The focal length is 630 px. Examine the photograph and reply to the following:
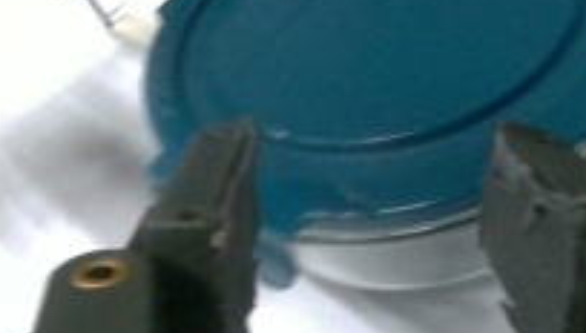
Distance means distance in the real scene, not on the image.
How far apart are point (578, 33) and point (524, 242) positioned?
0.085 metres

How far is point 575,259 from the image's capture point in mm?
71

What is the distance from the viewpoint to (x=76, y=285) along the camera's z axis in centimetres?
7.1

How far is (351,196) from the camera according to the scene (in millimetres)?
143

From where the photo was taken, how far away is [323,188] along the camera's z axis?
144 millimetres

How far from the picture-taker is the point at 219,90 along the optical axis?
0.177 meters

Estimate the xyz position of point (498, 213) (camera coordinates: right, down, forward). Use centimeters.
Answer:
(3.1, 0.7, 9.4)

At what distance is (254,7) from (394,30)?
0.050 m

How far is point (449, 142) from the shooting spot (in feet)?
0.456

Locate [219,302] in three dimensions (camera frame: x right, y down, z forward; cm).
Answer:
(-0.9, 1.7, 7.8)

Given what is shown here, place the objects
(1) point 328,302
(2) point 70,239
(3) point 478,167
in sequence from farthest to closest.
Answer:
(2) point 70,239 → (1) point 328,302 → (3) point 478,167

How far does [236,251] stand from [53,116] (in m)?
0.282

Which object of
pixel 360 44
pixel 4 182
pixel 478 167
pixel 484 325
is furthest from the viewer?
pixel 4 182

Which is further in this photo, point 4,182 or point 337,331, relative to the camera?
point 4,182

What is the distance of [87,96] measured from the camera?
33.9 cm

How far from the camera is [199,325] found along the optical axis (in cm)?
7.9

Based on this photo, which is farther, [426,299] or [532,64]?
[426,299]

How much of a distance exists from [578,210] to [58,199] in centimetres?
26.4

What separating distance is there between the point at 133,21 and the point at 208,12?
15.9 centimetres

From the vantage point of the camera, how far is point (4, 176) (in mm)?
318

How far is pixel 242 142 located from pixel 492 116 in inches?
2.70

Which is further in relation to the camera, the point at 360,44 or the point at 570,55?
the point at 360,44

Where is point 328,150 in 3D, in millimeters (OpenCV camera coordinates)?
(9, -4, 149)
